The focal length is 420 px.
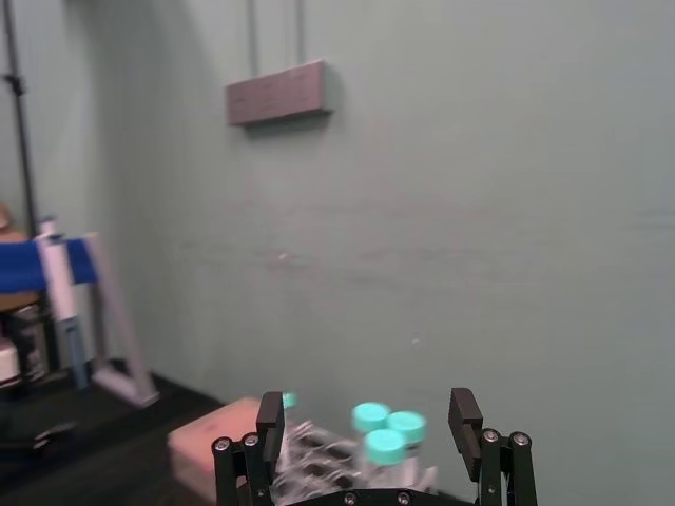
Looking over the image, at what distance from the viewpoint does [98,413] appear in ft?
2.097

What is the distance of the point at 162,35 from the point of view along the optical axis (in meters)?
1.015

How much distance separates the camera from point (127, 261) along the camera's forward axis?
48.13 inches

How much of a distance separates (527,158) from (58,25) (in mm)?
1418

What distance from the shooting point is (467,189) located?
672mm

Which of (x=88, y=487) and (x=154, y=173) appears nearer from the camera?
(x=88, y=487)

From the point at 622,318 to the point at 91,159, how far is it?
138.8cm

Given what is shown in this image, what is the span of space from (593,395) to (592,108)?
0.417m

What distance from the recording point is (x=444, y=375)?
2.409 ft

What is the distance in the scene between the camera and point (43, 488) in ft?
1.560

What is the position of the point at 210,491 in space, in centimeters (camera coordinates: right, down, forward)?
(-13.8, 26.1, 45.1)

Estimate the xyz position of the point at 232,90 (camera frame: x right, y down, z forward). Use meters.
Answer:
(-0.229, -0.360, 0.909)

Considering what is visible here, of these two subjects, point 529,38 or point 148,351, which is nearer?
point 529,38

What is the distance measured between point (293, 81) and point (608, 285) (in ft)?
2.142

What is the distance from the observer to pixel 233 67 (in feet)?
2.969

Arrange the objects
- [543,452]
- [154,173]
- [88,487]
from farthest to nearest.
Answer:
1. [154,173]
2. [543,452]
3. [88,487]

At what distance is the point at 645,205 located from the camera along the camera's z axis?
551 mm

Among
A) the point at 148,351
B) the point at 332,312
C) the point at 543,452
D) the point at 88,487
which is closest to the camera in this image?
the point at 88,487

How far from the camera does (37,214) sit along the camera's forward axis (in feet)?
4.911

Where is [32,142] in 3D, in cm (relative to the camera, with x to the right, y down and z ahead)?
(-107.0, -39.0, 144.4)

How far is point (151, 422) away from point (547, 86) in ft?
2.494

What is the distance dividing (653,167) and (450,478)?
604mm

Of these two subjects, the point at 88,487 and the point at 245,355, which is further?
the point at 245,355
